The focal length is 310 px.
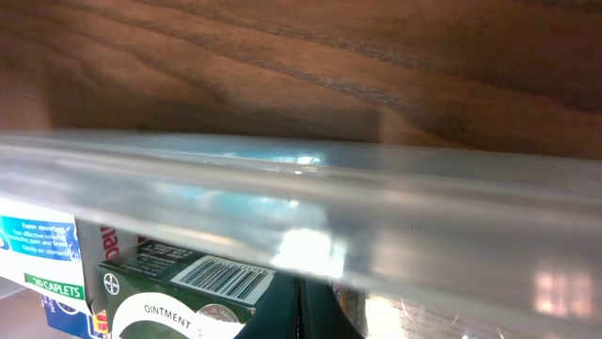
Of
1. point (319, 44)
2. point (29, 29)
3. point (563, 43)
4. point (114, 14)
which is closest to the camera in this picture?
point (563, 43)

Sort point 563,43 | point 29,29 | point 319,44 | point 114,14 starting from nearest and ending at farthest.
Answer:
point 563,43 → point 319,44 → point 114,14 → point 29,29

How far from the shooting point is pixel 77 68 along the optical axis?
175 millimetres

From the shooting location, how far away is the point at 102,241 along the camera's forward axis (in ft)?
0.42

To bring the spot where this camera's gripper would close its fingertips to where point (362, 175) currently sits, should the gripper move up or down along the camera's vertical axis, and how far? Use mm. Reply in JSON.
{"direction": "up", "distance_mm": 32}

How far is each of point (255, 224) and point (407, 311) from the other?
0.07 metres

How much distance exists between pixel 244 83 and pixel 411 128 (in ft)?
0.24

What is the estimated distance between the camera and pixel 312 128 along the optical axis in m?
0.12

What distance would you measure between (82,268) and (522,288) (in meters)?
0.18

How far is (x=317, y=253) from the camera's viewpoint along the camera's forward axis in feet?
0.44

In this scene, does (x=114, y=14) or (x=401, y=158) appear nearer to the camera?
(x=401, y=158)

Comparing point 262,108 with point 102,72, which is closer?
point 262,108

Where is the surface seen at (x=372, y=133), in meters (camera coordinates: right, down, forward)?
(0.028, -0.013, 0.115)

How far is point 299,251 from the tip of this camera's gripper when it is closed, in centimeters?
4.0

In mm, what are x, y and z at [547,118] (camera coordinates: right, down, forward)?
(77, -15, 93)

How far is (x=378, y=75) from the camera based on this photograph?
0.362 feet

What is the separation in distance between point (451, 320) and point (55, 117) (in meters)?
0.24

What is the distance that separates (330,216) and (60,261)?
11.5cm

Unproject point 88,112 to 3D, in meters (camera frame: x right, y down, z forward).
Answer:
(-0.123, -0.033, 0.177)

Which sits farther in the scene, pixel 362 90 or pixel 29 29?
pixel 29 29

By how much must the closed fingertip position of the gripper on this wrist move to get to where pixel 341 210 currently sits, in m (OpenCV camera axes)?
(0.019, -0.017, 0.035)

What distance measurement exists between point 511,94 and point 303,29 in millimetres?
76

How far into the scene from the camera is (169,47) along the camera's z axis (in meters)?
0.15

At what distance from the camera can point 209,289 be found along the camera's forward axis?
113mm

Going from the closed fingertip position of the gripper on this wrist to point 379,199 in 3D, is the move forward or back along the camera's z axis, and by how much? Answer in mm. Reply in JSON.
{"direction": "forward", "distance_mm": 31}

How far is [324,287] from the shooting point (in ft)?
0.24

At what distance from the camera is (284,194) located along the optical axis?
0.14m
